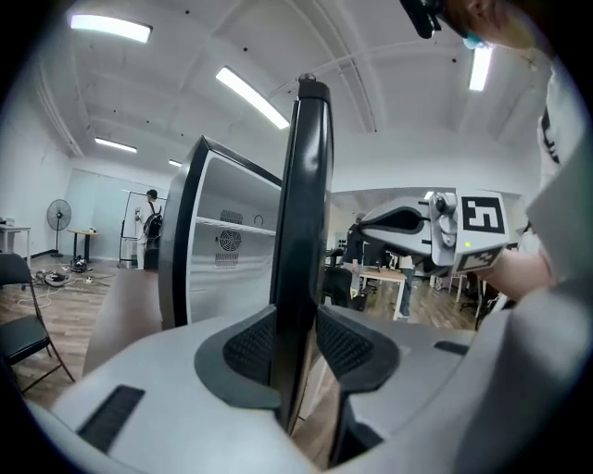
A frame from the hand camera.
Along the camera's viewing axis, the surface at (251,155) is 3.94 m out.
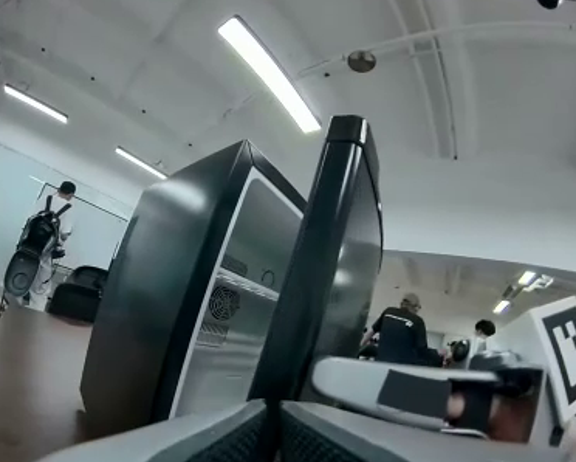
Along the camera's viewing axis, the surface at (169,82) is 3.23 m out.
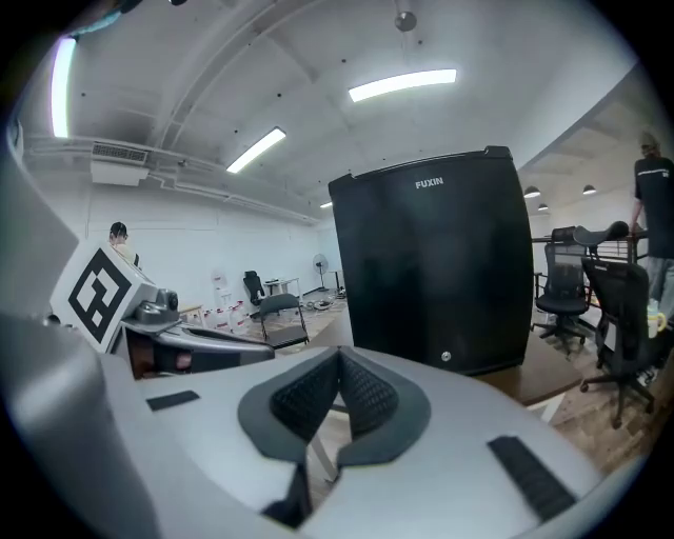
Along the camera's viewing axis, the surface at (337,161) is 4.01 m out.
